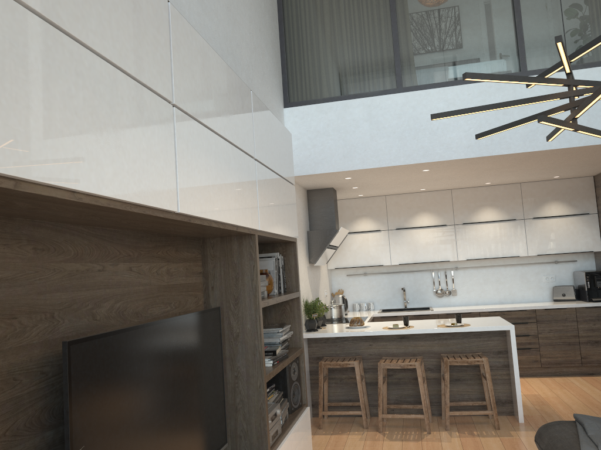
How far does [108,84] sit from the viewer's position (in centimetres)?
145

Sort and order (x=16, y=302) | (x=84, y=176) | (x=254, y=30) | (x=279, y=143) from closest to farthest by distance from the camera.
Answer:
(x=84, y=176)
(x=16, y=302)
(x=279, y=143)
(x=254, y=30)

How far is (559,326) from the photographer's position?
245 inches

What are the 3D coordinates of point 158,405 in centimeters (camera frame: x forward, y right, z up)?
(196, -54, -68)

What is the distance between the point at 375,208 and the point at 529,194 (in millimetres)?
1949

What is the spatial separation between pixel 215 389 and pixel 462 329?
2916mm

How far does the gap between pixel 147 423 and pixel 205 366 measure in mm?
559

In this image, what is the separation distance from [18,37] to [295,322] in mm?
2881

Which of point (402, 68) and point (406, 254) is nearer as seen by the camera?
point (402, 68)

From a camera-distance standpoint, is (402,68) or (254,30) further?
(402,68)

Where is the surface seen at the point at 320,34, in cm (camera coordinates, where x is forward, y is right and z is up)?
(526, 20, 193)

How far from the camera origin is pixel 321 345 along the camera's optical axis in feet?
17.1

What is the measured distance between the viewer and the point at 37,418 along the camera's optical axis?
5.03 ft

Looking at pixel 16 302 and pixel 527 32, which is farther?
pixel 527 32

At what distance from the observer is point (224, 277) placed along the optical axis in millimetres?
2800

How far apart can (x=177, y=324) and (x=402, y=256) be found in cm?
511

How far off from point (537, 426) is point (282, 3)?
4667mm

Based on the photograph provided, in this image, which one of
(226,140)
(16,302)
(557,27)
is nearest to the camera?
(16,302)

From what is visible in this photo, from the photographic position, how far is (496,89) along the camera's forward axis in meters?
4.82

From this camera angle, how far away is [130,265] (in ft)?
6.91

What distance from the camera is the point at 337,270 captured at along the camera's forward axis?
7.42 meters

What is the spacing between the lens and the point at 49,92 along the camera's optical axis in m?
1.19

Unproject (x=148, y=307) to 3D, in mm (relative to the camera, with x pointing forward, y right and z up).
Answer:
(2226, -649, -355)
